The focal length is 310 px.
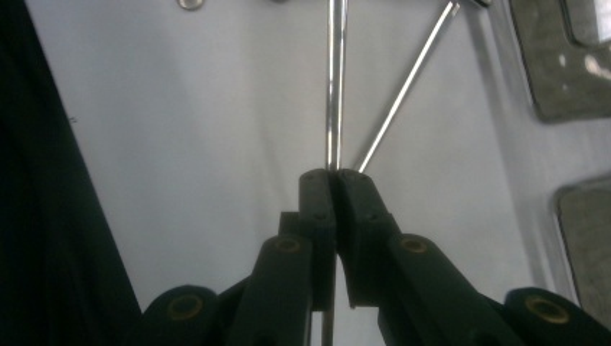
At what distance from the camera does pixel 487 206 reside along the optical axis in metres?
0.179

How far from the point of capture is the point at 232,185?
165 millimetres

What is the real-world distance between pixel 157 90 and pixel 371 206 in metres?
0.130

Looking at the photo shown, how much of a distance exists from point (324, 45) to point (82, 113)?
0.417 feet

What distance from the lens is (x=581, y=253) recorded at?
0.171m

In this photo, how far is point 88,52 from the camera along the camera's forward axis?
153 mm

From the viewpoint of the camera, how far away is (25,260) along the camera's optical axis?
164 millimetres

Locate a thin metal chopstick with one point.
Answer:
(332, 87)

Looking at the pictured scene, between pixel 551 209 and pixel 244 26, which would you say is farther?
pixel 551 209

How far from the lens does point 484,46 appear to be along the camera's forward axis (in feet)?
0.566

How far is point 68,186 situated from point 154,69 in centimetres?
7.4

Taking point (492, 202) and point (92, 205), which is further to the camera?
point (492, 202)

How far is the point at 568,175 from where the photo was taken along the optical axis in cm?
18.2

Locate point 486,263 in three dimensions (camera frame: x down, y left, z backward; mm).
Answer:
(52, -105, -181)

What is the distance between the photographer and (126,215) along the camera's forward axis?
0.526 feet

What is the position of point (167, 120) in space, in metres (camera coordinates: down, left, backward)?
(-0.027, 0.070, -0.159)

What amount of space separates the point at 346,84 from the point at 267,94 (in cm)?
4.2
